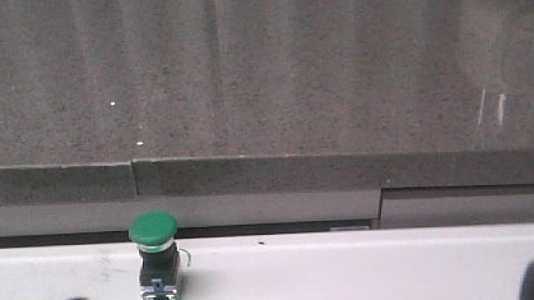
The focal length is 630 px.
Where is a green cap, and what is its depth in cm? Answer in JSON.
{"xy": [153, 229], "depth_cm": 50.7}
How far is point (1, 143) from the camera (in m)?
0.578
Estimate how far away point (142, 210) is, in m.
0.593
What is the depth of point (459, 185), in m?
0.599
